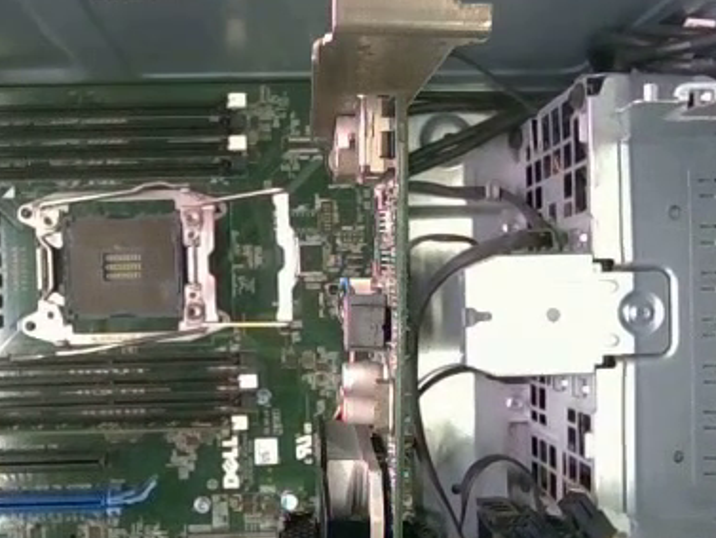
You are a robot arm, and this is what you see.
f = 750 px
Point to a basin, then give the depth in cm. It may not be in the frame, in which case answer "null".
null
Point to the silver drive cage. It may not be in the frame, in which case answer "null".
(x=688, y=326)
